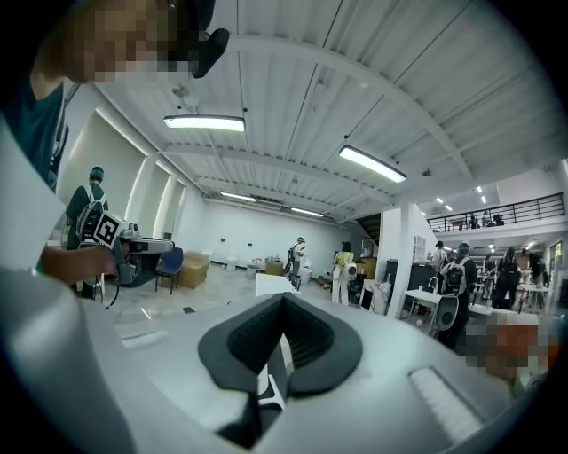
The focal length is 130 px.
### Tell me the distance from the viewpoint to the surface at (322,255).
roughly 17.4 ft

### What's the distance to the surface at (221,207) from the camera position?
roughly 16.3 ft

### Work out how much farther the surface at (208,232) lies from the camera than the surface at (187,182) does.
roughly 3.4 ft

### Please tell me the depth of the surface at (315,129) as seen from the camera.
roughly 5.2 ft

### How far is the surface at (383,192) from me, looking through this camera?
roughly 9.3 ft

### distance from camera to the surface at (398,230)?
roughly 10.7 ft

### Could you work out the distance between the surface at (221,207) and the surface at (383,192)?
roughly 17.6 ft

